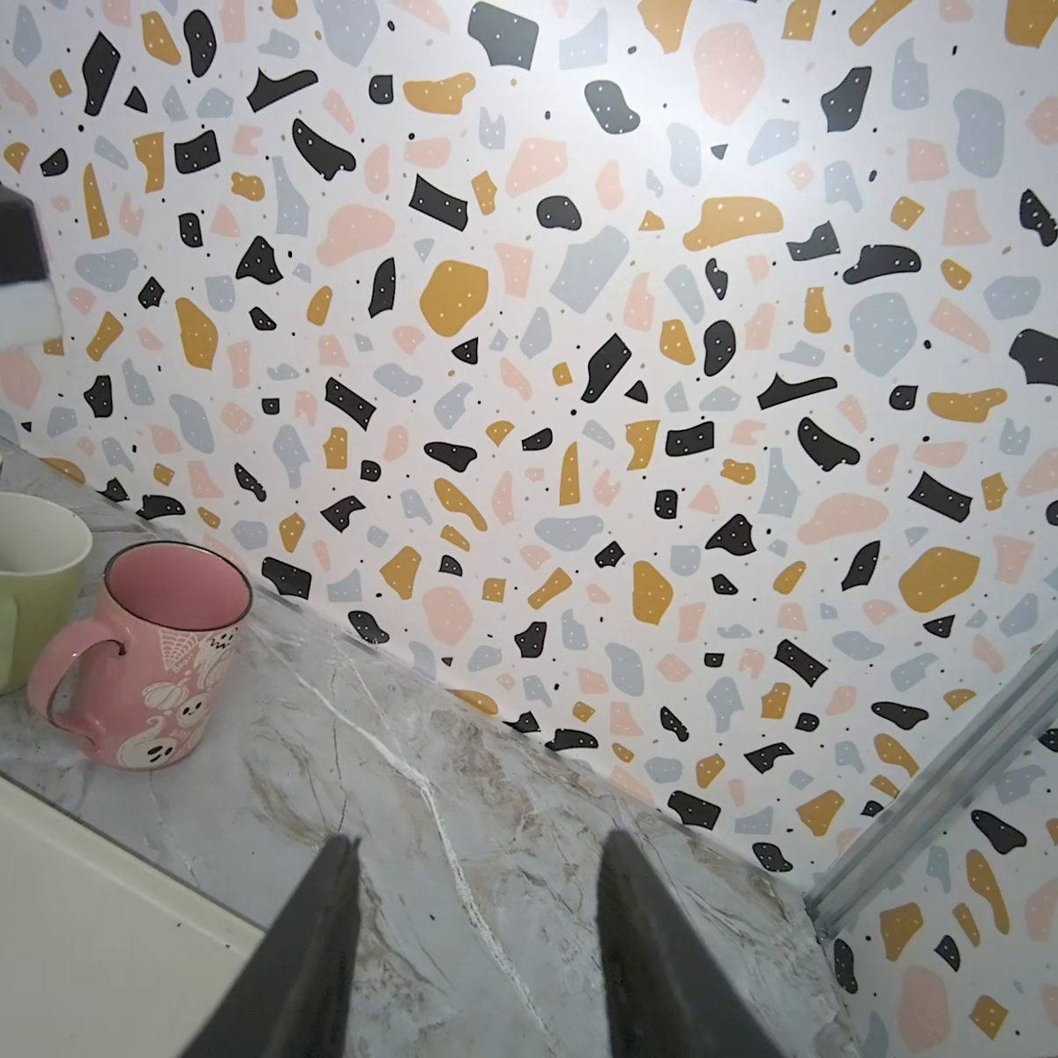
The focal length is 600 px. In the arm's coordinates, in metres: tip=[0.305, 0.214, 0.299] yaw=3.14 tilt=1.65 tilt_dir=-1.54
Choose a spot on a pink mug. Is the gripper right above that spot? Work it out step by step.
Pink mug: pixel (154, 644)
Going straight down, the gripper lands: below the picture
Error right in the picture: about -0.121 m
Error up in the picture: about 0.228 m
Picture right, in the arm's axes = (cos(yaw), sin(yaw)) = (cos(3.14), sin(3.14)) = (-1.000, 0.002)
Picture up, in the arm's axes = (-sin(yaw), cos(yaw)) = (-0.002, -1.000)
Move = error right * picture right + error up * picture up = -0.121 * (-1.000, 0.002) + 0.228 * (-0.002, -1.000) = (0.121, -0.228) m
New position = tip + move = (0.305, 0.214) + (0.121, -0.228) = (0.426, -0.014) m
Distance to move = sqrt(0.121^2 + (-0.228)^2) = 0.258 m
Lined up (within 0.02 m)? 0.258 >= 0.02, so no
